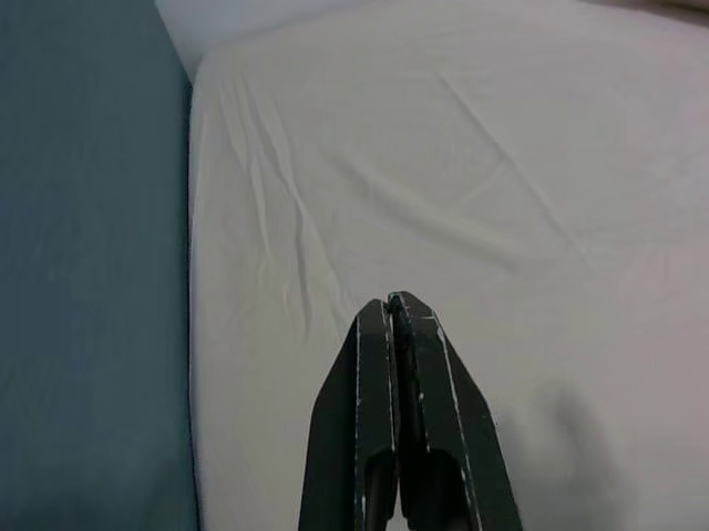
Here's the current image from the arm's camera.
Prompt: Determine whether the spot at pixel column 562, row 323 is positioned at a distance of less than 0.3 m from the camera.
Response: No

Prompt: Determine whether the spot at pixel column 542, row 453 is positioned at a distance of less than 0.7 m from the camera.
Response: Yes

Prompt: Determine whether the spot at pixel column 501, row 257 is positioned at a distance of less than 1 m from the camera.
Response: Yes

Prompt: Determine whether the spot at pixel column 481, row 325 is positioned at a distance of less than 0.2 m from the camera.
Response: No

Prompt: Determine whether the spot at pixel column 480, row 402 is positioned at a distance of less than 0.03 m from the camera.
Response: No

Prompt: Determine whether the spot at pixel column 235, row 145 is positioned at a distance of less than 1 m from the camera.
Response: Yes

